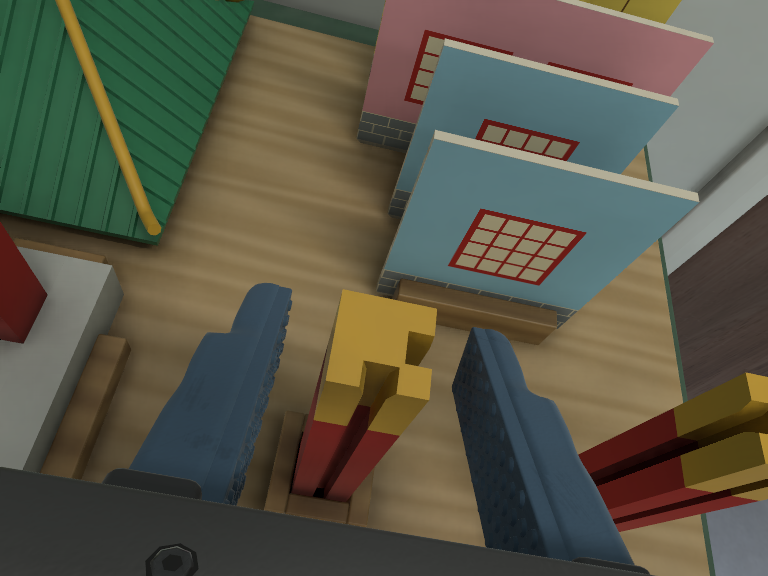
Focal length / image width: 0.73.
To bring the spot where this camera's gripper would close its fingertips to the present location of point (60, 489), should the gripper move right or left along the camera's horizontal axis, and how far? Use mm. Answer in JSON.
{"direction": "left", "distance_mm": 31}

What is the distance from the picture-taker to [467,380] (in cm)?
14.1

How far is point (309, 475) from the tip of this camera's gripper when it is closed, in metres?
0.070

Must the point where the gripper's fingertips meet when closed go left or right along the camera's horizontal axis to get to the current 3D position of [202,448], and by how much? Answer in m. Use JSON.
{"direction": "left", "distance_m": 0.025}

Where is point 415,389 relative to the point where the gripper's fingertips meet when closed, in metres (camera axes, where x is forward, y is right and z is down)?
(-0.032, 0.009, 0.008)

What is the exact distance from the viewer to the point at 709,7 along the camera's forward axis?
0.393 m

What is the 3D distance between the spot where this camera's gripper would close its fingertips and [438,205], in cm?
8.8

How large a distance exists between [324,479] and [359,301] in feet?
0.405

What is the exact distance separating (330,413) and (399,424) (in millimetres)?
17

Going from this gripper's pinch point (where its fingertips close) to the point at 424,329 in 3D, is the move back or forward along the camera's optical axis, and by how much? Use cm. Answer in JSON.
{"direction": "back", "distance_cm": 2.5}

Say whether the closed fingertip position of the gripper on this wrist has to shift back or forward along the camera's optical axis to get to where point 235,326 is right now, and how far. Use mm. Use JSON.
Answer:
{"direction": "back", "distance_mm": 29}

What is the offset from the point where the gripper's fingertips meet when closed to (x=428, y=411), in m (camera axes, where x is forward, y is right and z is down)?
(0.114, 0.023, 0.044)

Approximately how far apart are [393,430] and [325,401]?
2.2cm

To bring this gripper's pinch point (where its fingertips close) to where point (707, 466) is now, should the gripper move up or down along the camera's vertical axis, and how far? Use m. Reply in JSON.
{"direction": "down", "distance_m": 0.032}

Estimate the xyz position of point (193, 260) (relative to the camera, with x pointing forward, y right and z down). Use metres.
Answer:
(0.281, -0.094, -0.014)

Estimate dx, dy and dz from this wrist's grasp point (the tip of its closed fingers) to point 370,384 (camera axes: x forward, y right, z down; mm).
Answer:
(-20, -1, 9)

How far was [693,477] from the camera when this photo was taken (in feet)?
0.488

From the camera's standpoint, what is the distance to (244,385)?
0.104 m

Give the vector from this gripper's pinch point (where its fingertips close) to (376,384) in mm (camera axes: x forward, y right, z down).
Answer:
(-21, 1, 9)

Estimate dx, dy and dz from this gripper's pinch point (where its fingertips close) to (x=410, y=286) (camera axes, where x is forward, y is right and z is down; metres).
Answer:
(0.120, 0.015, -0.014)
